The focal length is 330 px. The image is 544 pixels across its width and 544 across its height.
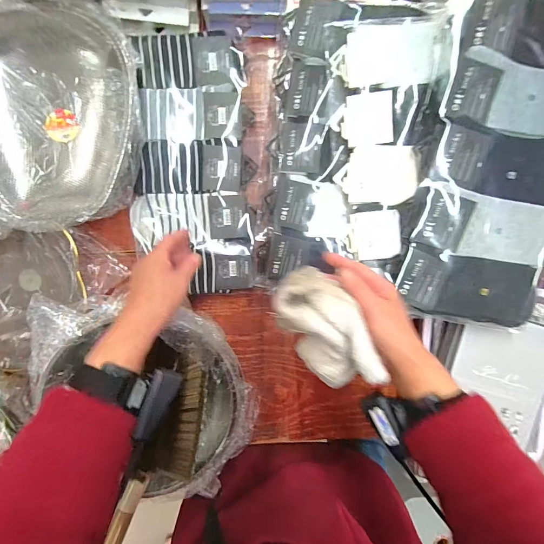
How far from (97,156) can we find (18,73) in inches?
6.81

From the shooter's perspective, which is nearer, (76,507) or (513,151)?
(76,507)

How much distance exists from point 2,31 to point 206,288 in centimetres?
45.5

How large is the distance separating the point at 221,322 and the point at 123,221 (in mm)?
247

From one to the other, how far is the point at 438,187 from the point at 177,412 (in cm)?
49.0

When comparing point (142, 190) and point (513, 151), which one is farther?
point (142, 190)

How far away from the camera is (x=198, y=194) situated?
531mm

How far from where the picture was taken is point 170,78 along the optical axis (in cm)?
51.2

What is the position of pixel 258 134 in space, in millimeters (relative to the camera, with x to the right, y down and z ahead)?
(-22, -230, 547)

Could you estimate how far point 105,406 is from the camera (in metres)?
0.296

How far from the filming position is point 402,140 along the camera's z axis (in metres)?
0.442

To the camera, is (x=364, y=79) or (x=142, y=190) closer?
(x=364, y=79)

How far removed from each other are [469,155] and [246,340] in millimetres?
441

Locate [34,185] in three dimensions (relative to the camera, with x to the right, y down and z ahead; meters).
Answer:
(-0.352, -0.129, 0.482)

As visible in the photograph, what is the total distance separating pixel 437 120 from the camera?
424 millimetres

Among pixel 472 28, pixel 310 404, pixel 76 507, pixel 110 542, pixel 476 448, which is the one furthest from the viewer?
pixel 310 404

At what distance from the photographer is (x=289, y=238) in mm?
504

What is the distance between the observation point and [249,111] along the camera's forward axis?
1.765 feet

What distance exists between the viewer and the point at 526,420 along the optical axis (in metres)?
0.483

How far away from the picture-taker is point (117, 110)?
0.446 meters

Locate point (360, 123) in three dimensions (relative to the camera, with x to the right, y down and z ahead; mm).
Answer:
(123, -207, 451)

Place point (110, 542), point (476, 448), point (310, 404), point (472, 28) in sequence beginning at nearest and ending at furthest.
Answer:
point (476, 448) → point (472, 28) → point (110, 542) → point (310, 404)

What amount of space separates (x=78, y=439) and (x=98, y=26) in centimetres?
52.7
